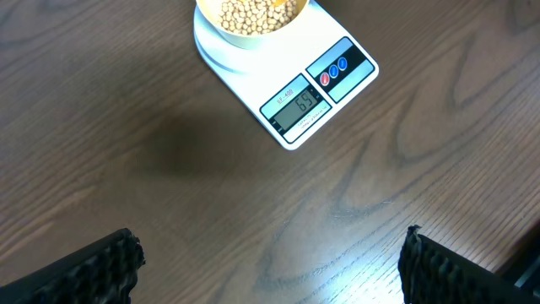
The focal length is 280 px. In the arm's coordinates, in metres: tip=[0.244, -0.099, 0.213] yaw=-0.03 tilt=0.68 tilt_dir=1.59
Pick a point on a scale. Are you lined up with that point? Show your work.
Scale: pixel (316, 93)
Spot straight below the gripper: (278, 225)
Offset right in the picture ~ 0.045 m
Offset up in the picture ~ 0.150 m
Picture right, in the arm's axes = (cos(yaw), sin(yaw)) = (cos(-0.03), sin(-0.03)) = (1.000, -0.030)
Picture up, in the arm's axes = (-sin(yaw), cos(yaw)) = (0.030, 1.000)
Move = offset right * picture right + offset up * picture up = 0.045 * (1.000, -0.030) + 0.150 * (0.030, 1.000) = (0.049, 0.149) m
New position = tip + move = (0.244, -0.099) + (0.049, 0.149) = (0.293, 0.050) m
Distance to move = sqrt(0.049**2 + 0.149**2) = 0.157 m
Lined up (within 0.02 m)? 0.157 >= 0.02, so no
